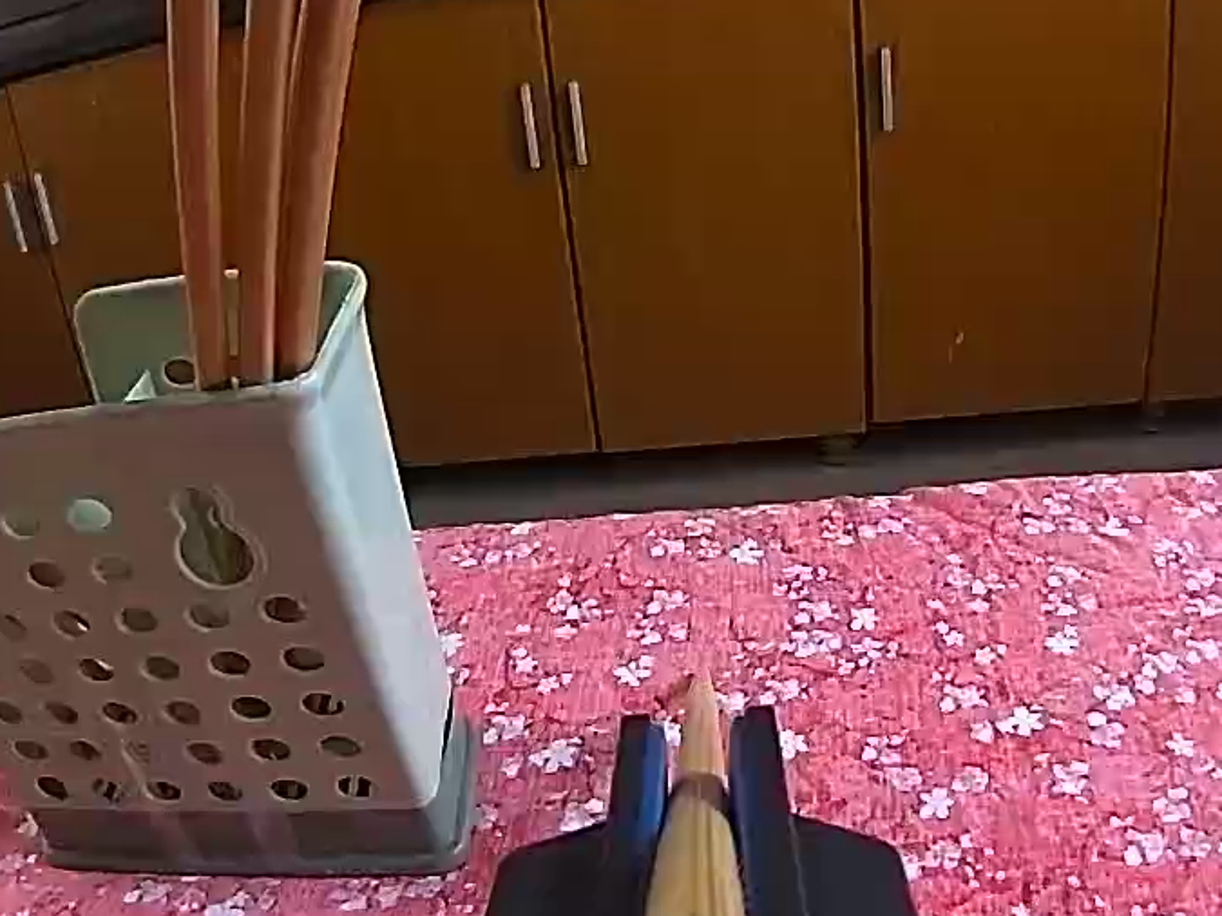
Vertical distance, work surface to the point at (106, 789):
29 millimeters
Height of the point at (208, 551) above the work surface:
101 millimeters
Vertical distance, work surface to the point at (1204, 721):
0 millimeters
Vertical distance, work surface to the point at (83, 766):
37 millimeters
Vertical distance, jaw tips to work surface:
121 millimeters
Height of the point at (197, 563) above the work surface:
99 millimeters
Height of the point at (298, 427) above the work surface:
130 millimeters
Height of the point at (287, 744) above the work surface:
45 millimeters
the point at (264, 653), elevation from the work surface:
74 millimeters
